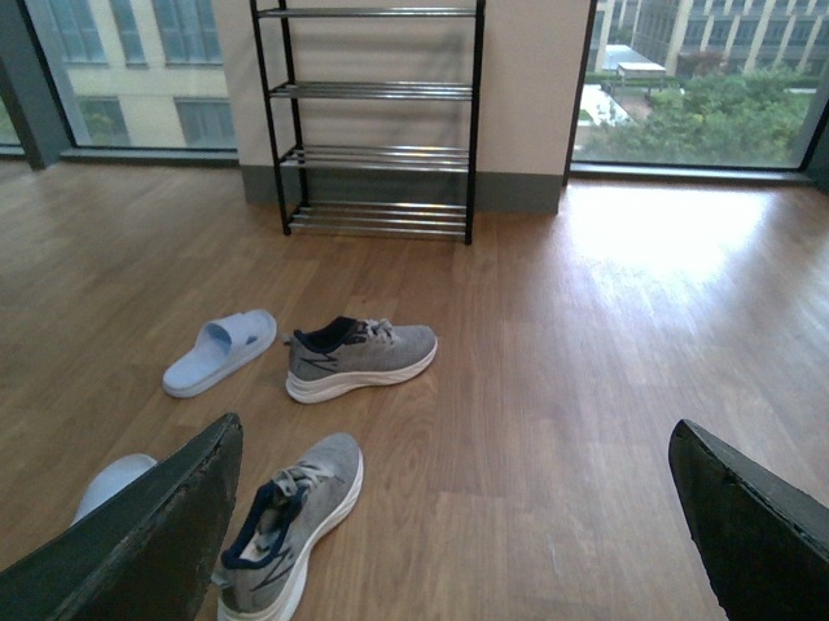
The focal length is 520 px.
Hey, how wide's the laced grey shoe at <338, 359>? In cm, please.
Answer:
around 11.4 centimeters
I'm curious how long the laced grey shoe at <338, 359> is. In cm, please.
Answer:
around 26.1 centimeters
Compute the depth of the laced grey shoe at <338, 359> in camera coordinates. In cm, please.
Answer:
around 83.4 centimeters
